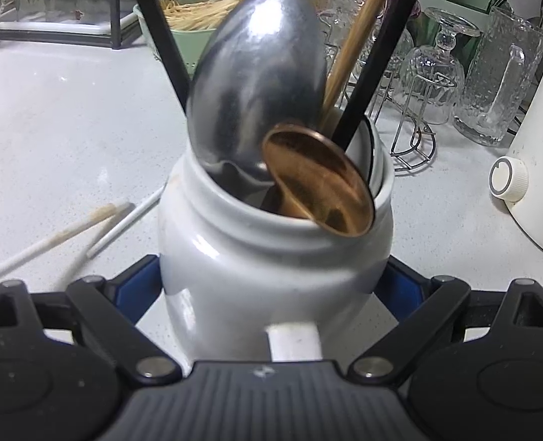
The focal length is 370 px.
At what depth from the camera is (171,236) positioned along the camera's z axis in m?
0.099

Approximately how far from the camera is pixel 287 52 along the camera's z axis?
74mm

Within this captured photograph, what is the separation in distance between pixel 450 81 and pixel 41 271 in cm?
37.4

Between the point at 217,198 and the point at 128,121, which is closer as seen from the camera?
the point at 217,198

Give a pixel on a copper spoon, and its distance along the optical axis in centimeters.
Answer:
[319, 187], 8.1 centimeters

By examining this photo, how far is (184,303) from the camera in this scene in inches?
4.15

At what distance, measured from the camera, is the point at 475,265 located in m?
0.254

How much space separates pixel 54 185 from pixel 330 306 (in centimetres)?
23.6

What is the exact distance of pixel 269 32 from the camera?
7.3cm

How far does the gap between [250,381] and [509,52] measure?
39.1cm

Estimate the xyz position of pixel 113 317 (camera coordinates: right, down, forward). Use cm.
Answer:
(-3.3, 2.2, 7.2)

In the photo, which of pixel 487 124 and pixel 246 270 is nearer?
pixel 246 270

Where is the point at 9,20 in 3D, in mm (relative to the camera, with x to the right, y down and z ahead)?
(-419, -299, 410)

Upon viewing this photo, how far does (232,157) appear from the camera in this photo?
0.084m

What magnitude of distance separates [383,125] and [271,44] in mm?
324

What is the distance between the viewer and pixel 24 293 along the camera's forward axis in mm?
71

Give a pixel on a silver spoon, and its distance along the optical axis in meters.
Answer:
[260,82], 0.075 meters

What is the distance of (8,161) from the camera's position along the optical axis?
25.0cm
